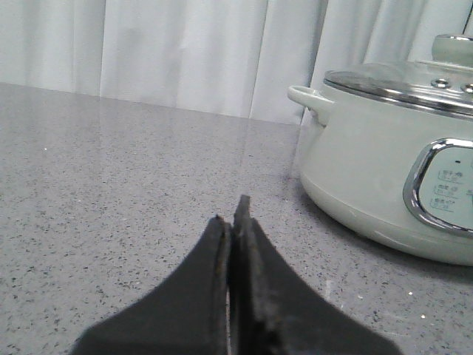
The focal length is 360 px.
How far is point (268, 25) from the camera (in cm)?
71.6
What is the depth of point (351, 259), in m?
0.31
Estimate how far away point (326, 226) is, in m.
0.36
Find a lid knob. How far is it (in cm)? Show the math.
Pixel: (451, 48)
Edges: (452, 63), (453, 35)
Span in pixels = sqrt((453 - 452)^2 + (63 - 35)^2) = 28 px
Physical span ≈ 2.6 cm
Distance = focal length * physical span / span in pixels = 360 * 2.6 / 28 = 33.4 cm
